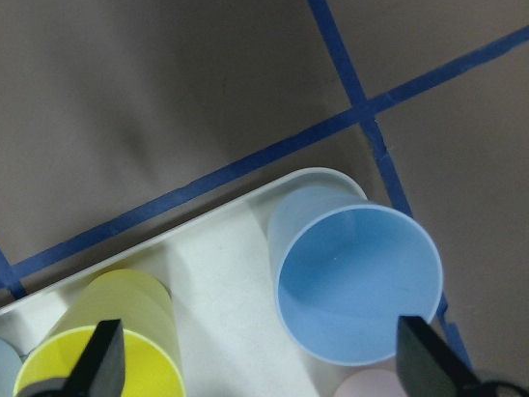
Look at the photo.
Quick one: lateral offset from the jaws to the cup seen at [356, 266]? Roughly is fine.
right by 7 centimetres

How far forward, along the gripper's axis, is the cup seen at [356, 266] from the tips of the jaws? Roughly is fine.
10 centimetres

